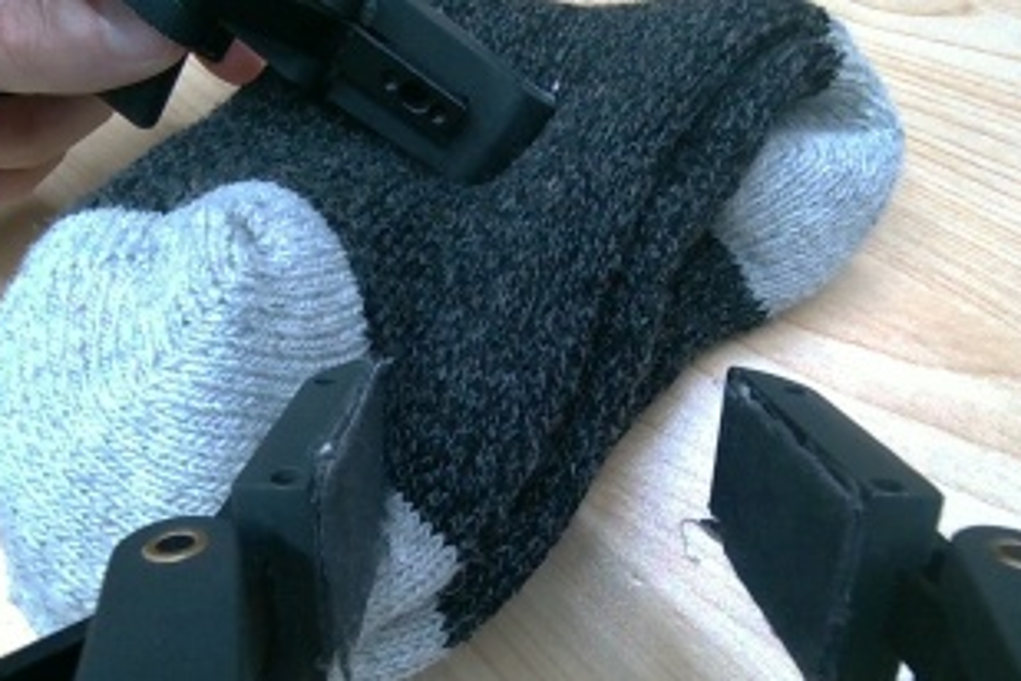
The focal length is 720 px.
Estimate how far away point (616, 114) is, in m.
0.134
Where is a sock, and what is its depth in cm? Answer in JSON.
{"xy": [560, 315], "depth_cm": 12.3}
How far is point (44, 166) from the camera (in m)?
0.192
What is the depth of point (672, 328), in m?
0.145
